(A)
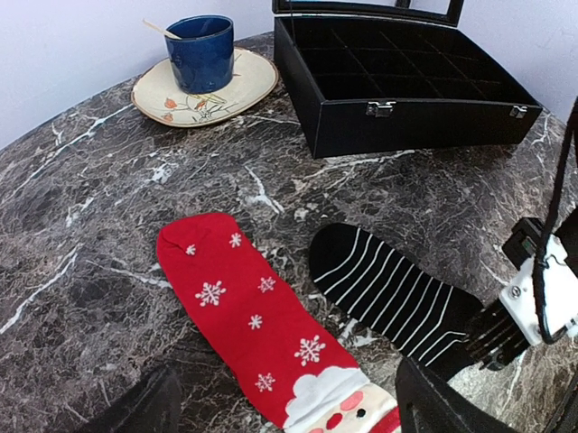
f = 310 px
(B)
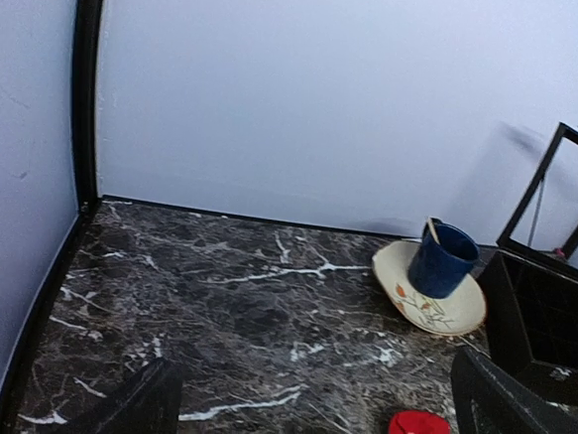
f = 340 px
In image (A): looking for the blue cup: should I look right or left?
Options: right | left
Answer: left
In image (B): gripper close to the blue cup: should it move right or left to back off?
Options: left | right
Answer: left
